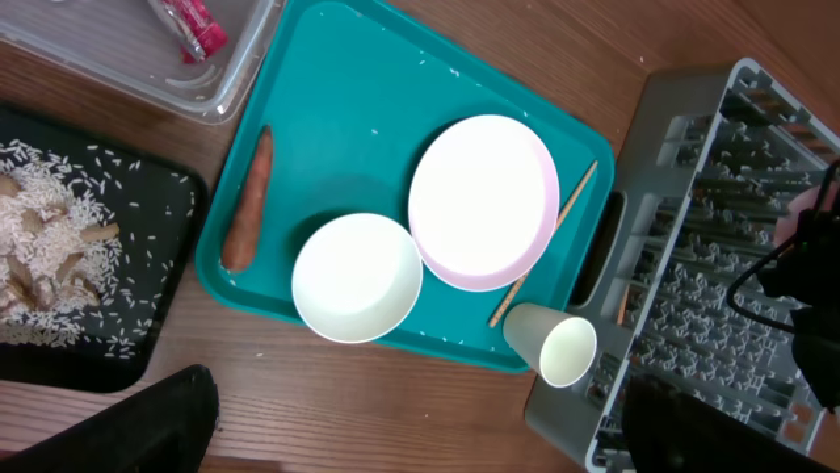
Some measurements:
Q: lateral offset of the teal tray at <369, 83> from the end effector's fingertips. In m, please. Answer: Left 0.05m
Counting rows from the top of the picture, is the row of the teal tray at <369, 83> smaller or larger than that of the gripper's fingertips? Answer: Smaller
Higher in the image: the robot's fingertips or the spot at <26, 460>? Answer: The robot's fingertips
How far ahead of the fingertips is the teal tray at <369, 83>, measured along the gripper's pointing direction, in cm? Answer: 35cm
